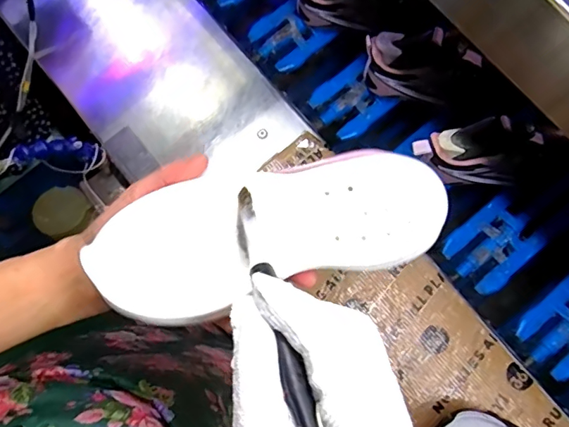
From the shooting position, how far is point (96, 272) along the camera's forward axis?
28.0 centimetres

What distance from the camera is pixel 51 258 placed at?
33.6 cm

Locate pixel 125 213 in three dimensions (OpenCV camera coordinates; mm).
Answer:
(-99, 0, 301)

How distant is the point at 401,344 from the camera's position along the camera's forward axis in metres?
0.590

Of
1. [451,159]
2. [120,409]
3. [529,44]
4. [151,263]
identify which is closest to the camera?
[151,263]

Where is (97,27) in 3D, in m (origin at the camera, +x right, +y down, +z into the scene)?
(-0.266, -0.265, 0.686)

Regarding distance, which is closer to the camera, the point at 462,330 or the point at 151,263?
the point at 151,263

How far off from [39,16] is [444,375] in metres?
0.714

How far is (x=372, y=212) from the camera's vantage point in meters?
0.325

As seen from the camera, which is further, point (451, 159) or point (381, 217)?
point (451, 159)

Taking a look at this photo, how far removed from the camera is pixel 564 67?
0.622m

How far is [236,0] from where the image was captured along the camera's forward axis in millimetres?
710

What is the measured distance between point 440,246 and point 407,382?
0.180 metres

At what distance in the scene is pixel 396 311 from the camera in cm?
59.8

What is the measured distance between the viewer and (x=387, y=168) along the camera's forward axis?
32.8 centimetres

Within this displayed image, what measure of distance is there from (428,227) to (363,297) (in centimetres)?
29.7

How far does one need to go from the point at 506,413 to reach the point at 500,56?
0.463 m

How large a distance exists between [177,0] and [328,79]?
243 millimetres

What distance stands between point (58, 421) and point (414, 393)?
41.0cm

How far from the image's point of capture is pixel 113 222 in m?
0.298

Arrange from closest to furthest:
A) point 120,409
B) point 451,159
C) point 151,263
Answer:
1. point 151,263
2. point 120,409
3. point 451,159

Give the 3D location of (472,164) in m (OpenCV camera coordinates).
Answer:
(0.229, -0.060, 0.587)

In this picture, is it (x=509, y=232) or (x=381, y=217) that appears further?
(x=509, y=232)
